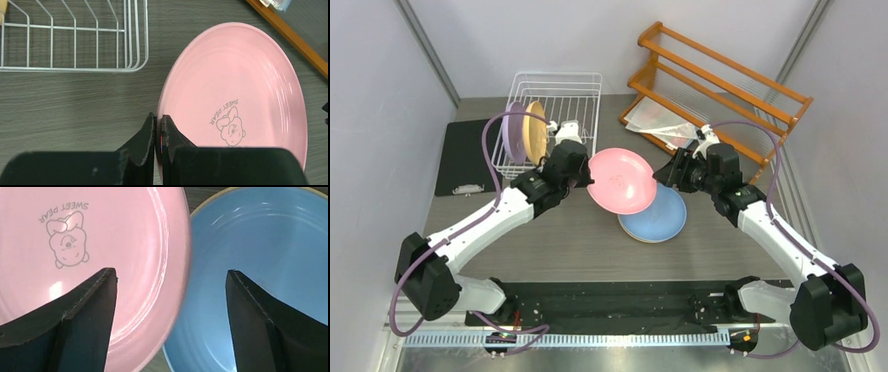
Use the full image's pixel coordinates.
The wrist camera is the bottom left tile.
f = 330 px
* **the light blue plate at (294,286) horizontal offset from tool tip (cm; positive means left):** -9.8
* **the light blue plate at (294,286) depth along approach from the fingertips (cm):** 5.8
